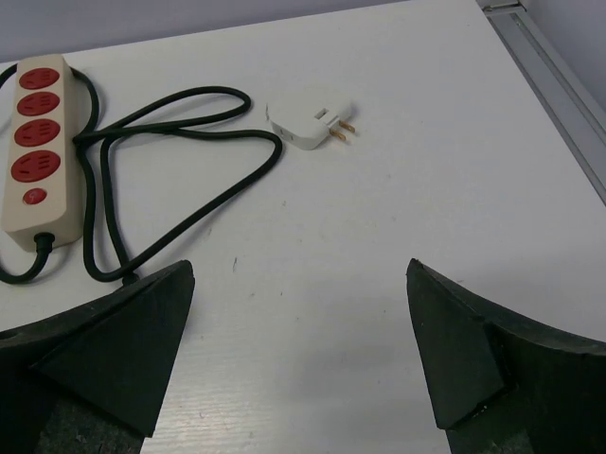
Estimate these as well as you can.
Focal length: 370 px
Estimate the white adapter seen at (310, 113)'s position minus the fingertip point, component-wise along the camera axes x right, y down, z forward, in cm.
(0.5, -11.7, 18.2)
